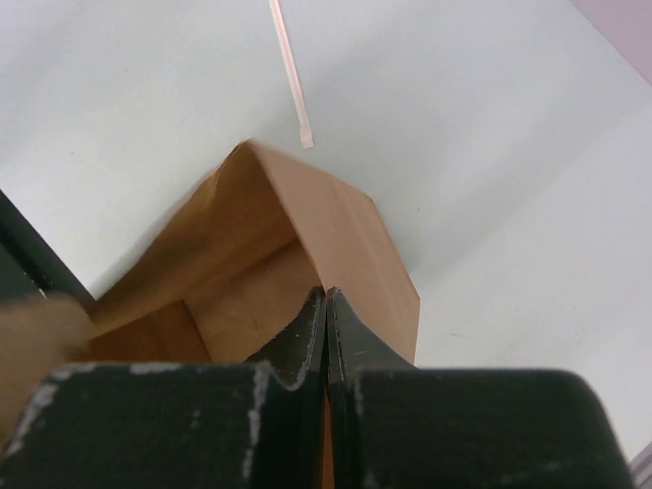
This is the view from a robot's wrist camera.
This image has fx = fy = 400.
Query: Is the straw at (287, 66) farther from the camera than point (362, 347)? (Y/N)
Result: Y
Query: Q: distance between the straw at (287, 66) and point (136, 41)? No need to be exact.
Result: 8 inches
Query: How far is point (633, 19) located from point (116, 228)? No need to be exact.
Result: 26 inches
Query: Estimate the camera's range to point (451, 194). No need to be exact.
Result: 20 inches
Query: What's the range from the camera to point (633, 19)? No need to be exact.
Result: 19 inches
Query: How far into the scene is point (60, 60), counting from the camera? No need to be exact.
Result: 20 inches
Query: what's the real distance point (168, 198) to point (362, 347)
No need to be exact.
Result: 18 inches
